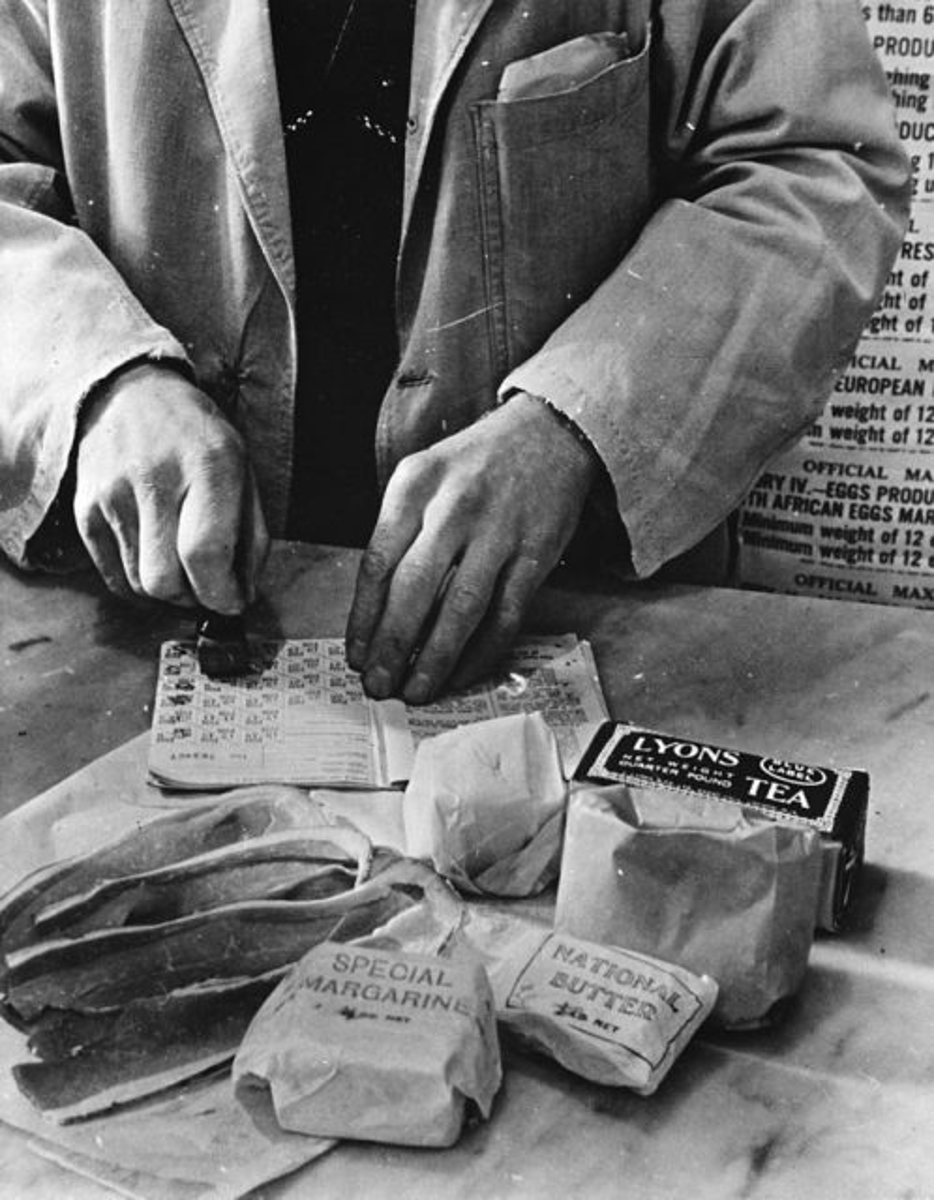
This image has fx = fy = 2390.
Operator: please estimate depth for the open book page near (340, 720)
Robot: 111.7 centimetres
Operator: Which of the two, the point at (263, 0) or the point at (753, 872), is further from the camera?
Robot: the point at (263, 0)
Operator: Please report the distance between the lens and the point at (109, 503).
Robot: 115.0 centimetres
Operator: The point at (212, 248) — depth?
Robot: 132.7 centimetres
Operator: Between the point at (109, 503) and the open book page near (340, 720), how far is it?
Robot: 15.6 centimetres
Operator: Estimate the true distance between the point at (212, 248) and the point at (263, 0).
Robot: 14.0 centimetres
